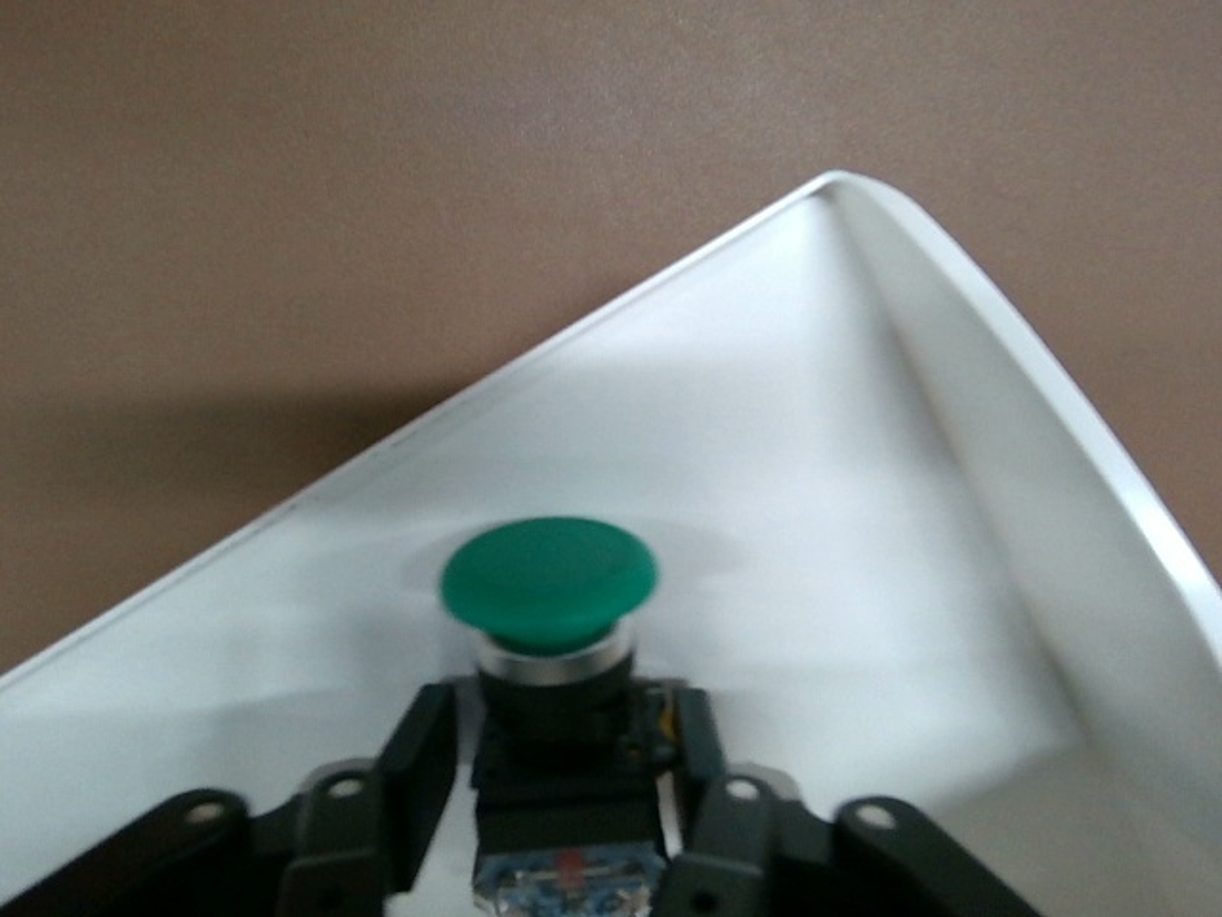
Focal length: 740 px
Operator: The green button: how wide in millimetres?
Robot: 40 millimetres
